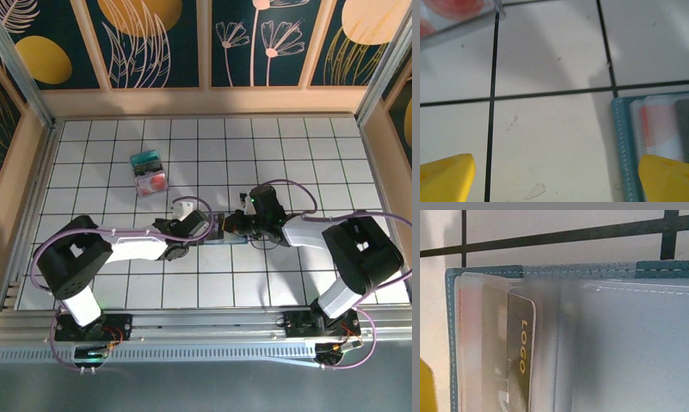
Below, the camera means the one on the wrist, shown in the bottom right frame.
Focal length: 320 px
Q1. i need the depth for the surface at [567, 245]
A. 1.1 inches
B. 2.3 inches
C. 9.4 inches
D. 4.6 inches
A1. D. 4.6 inches

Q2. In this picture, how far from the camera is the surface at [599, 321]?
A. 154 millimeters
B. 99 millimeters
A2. B. 99 millimeters

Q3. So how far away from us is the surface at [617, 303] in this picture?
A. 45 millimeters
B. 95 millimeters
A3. B. 95 millimeters

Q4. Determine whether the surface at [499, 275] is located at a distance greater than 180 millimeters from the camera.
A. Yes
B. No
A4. B. No

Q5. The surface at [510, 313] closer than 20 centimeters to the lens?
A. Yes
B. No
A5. A. Yes

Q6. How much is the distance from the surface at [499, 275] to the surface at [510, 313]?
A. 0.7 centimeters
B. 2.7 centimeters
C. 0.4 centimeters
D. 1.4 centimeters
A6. B. 2.7 centimeters

